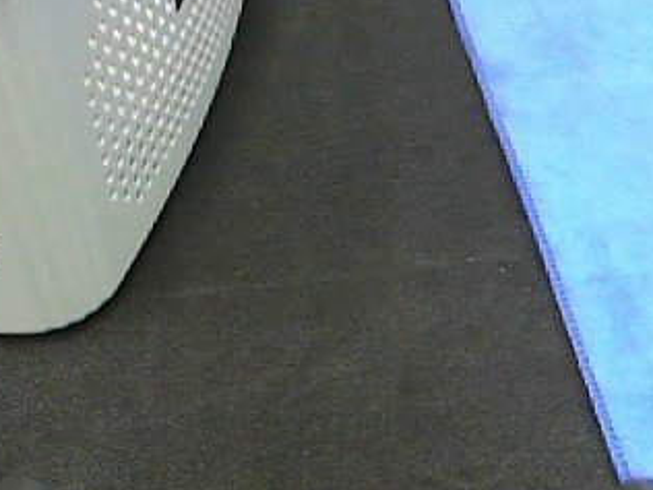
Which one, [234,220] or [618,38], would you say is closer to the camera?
[234,220]

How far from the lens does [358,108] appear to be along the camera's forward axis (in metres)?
0.553

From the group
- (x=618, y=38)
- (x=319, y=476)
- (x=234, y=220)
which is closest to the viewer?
(x=319, y=476)

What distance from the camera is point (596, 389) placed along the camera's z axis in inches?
16.86

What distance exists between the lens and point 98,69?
0.396m

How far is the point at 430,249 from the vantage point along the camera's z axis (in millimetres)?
482

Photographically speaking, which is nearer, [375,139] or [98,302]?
[98,302]

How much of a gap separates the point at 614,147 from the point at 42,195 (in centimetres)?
29.5

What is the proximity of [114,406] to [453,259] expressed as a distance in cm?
16.9

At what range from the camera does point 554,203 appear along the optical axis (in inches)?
19.78

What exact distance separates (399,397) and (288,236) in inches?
4.14

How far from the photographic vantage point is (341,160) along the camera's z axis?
525 millimetres

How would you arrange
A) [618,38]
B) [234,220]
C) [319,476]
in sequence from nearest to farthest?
[319,476] < [234,220] < [618,38]

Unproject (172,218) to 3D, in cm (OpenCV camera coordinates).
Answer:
(-7.5, -1.3, 49.7)

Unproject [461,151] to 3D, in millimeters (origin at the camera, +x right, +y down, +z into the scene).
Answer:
(70, -48, 528)

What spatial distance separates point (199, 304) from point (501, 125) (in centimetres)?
19.4

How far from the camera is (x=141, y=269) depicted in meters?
0.474

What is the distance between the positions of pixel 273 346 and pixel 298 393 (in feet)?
0.092

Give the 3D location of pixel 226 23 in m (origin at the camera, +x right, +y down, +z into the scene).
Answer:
(-0.054, -0.120, 0.560)

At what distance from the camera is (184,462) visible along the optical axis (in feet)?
1.324

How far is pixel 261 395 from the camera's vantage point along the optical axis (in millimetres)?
425

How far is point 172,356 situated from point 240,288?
0.047m
